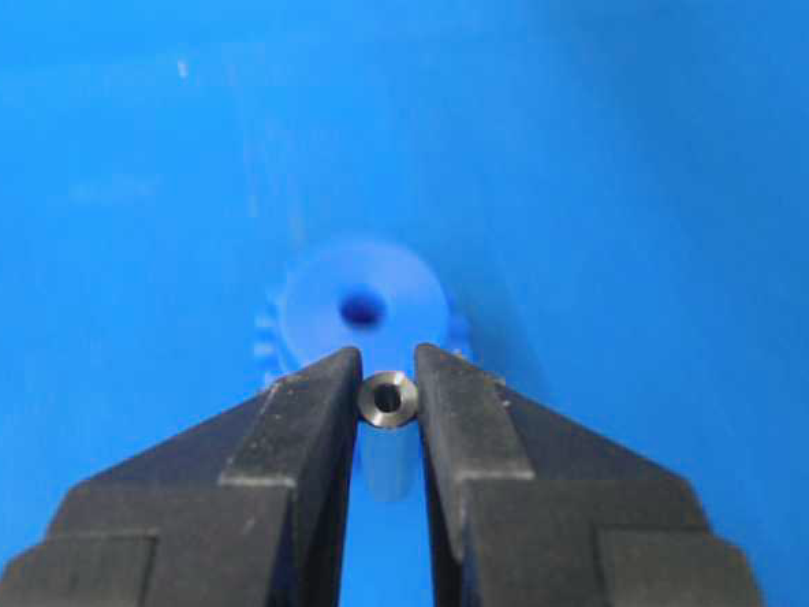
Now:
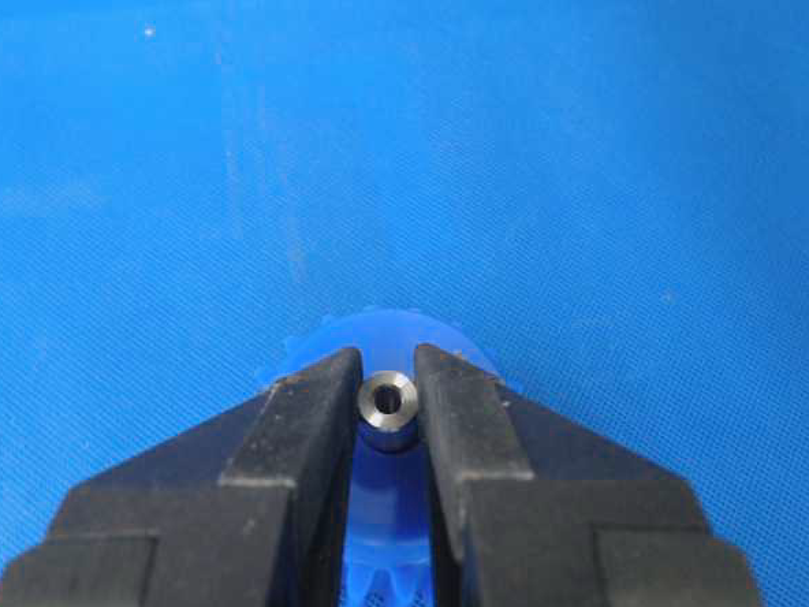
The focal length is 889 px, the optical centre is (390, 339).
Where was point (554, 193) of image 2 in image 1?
[491, 182]
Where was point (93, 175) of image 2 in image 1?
[146, 177]
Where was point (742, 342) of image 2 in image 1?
[634, 283]
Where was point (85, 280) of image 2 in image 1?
[143, 250]
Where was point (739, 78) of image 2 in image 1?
[634, 97]
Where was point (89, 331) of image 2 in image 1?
[147, 284]
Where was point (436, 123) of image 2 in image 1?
[402, 135]
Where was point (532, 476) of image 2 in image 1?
on the gripper
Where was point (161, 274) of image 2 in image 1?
[199, 244]
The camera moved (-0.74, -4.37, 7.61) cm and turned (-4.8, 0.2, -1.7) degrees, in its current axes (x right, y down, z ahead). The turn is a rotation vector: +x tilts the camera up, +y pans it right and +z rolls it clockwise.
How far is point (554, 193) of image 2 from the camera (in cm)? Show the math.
Match in image 1: (491, 182)
Lens distortion: small
Corrected for the turn = (491, 182) rotated by (4.8, -0.2, 1.7) degrees = (496, 107)
Shift in y = 107 - 193 = -86 px
Pixels from centre = 107 - 339 = -232 px
Depth = (focal length × move down - pixels from centre × move ahead) / shift = (889 × (-4.37) - (-232) × 7.61) / (-86) = (-3884.93 - (-1765.52)) / (-86) = -2119.41 / (-86) = 24.6 cm
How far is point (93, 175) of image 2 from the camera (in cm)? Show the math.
Match in image 1: (146, 177)
Lens distortion: small
Corrected for the turn = (146, 177) rotated by (4.8, -0.2, 1.7) degrees = (144, 91)
Shift in y = 91 - 175 = -84 px
Pixels from centre = 91 - 339 = -248 px
Depth = (focal length × move down - pixels from centre × move ahead) / shift = (889 × (-4.37) - (-248) × 7.61) / (-84) = (-3884.93 - (-1887.28)) / (-84) = -1997.65 / (-84) = 23.8 cm
